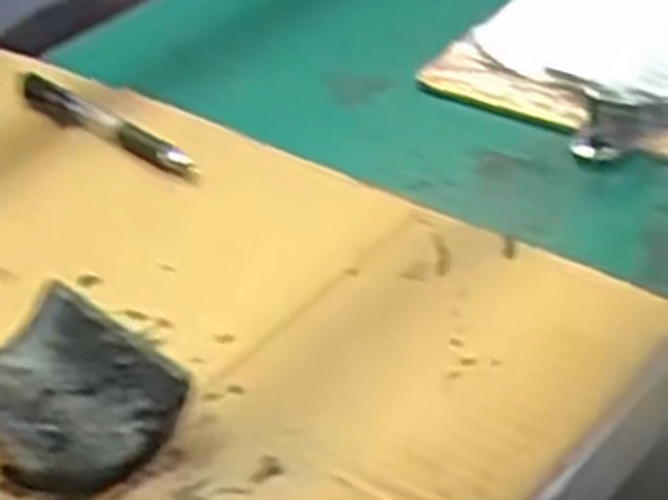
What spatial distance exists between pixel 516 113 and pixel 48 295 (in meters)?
0.260

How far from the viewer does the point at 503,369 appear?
1.468 feet

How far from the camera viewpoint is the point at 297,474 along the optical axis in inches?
16.40

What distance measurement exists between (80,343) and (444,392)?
0.145 meters

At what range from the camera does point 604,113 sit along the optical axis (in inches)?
22.94

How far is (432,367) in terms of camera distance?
45.6 centimetres

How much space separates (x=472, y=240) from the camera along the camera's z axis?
20.31 inches

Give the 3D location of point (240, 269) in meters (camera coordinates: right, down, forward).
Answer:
(-0.040, 0.008, 0.526)

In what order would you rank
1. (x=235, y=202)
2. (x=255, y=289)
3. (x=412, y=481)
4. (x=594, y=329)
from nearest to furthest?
(x=412, y=481), (x=594, y=329), (x=255, y=289), (x=235, y=202)

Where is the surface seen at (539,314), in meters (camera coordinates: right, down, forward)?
(0.080, 0.025, 0.464)

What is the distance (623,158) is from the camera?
1.833 ft

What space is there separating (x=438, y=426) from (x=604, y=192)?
0.572 ft

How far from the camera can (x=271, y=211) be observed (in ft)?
1.844

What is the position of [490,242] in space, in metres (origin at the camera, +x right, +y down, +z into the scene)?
(0.067, -0.003, 0.513)

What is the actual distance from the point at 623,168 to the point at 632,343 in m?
0.132

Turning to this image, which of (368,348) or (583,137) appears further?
(583,137)

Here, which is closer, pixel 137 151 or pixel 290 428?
pixel 290 428

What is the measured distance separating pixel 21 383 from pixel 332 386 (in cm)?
11.9

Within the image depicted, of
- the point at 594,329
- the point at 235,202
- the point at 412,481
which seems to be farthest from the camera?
the point at 235,202

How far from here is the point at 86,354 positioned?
0.466 m

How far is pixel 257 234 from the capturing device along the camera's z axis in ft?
1.798

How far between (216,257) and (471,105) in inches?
7.06

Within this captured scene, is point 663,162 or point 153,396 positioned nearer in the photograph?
point 153,396
